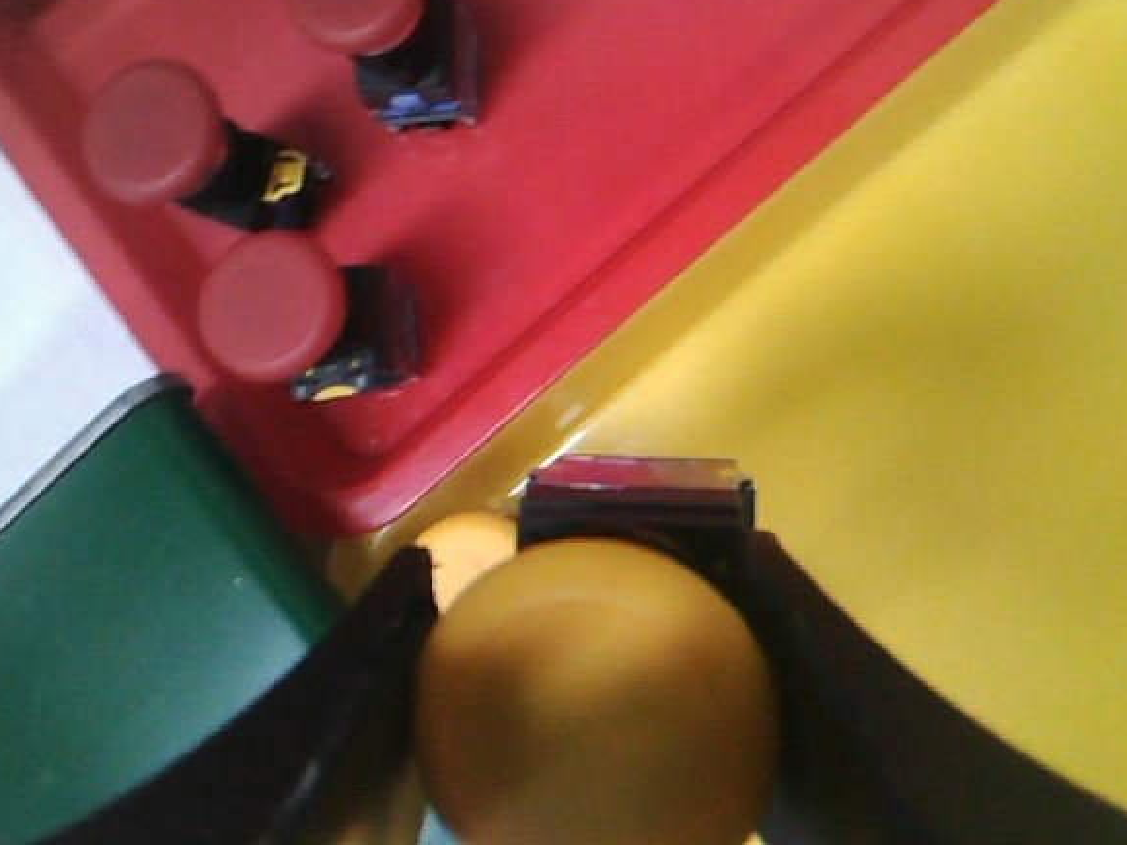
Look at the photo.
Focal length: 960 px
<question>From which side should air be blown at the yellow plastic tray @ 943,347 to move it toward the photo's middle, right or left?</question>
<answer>right</answer>
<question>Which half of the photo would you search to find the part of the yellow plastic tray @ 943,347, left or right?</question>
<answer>right</answer>
